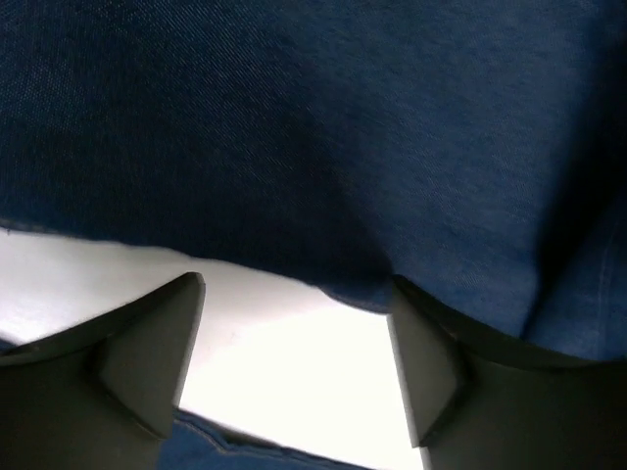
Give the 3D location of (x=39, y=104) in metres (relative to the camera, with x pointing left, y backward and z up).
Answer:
(0.080, -0.114, 0.040)

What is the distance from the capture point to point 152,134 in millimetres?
124

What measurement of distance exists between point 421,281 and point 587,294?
0.07 meters

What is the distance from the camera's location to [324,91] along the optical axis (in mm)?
122

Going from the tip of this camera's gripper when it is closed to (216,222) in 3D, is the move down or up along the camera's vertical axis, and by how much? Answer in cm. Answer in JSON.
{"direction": "up", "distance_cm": 2.3}

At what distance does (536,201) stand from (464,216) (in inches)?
1.24

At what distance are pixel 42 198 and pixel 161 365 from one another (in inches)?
2.95

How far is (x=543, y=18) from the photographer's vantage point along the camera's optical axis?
11.7 centimetres

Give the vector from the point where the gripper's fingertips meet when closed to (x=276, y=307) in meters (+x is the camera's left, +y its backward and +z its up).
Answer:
(0.009, -0.037, -0.017)

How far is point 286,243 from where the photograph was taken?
16.1 cm

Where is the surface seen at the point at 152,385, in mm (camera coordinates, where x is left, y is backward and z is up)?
(42, -104, -40)

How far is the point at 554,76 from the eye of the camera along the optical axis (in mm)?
129

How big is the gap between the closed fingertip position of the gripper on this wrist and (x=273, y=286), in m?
0.03

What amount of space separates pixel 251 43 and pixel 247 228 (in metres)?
0.07

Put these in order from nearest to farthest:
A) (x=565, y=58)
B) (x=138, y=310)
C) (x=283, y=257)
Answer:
(x=138, y=310) → (x=565, y=58) → (x=283, y=257)

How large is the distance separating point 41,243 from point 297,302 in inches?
4.28

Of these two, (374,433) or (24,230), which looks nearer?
(24,230)

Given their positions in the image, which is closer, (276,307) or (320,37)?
(320,37)

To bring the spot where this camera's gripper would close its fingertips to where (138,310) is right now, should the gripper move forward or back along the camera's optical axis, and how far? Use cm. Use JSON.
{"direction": "back", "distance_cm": 4.6}

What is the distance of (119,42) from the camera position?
0.11 m

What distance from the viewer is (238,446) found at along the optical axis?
27.6cm

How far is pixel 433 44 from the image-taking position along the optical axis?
0.12 m

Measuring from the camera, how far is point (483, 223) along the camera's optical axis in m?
0.17

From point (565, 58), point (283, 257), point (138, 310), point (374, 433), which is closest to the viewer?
point (138, 310)

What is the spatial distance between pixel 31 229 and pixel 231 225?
73 millimetres

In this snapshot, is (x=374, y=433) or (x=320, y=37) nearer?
(x=320, y=37)

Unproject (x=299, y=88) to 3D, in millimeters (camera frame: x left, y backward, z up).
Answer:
(2, -120, 47)
